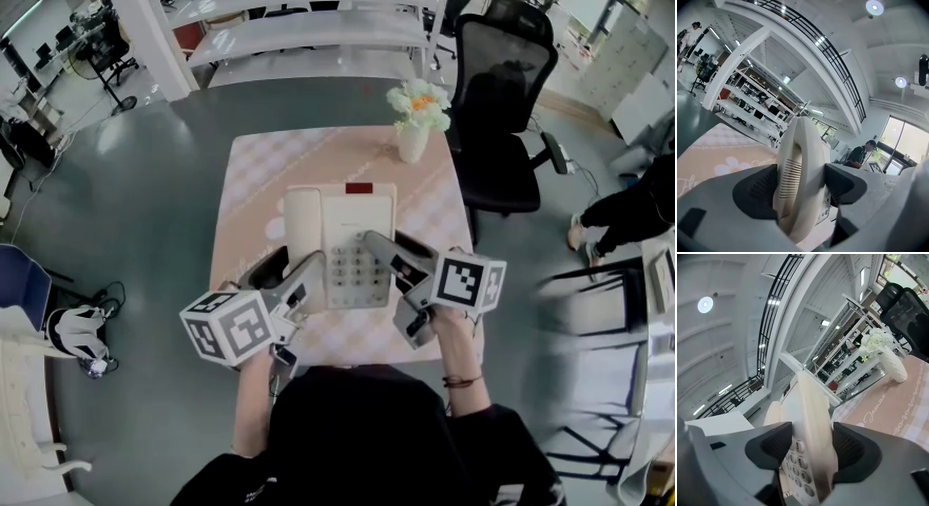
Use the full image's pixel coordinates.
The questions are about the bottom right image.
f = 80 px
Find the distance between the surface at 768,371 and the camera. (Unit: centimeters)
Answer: 314.4 centimeters.
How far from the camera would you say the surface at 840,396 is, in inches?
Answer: 103.0 inches.
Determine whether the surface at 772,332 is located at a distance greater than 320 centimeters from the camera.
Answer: No.
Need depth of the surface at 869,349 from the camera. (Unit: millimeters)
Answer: 217 millimeters.
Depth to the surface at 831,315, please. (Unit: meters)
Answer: 2.897 meters.
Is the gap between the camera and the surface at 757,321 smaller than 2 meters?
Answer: No.
